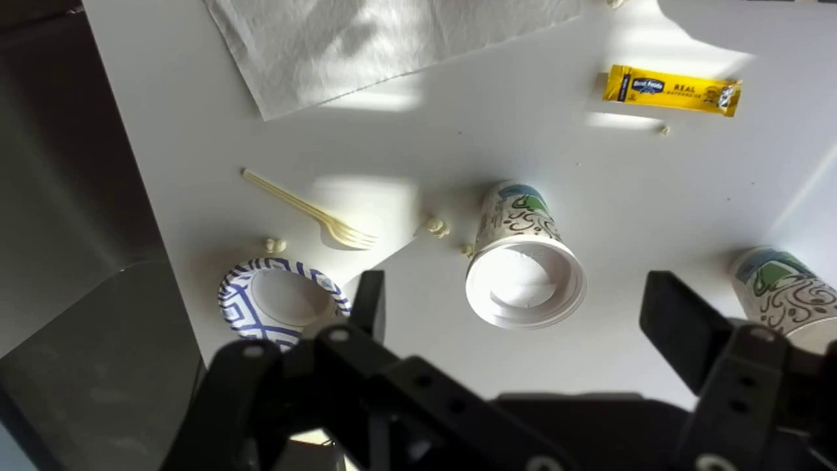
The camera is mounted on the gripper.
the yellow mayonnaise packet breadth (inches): 1
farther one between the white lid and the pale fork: pale fork
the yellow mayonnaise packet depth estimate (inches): 15
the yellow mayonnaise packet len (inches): 4
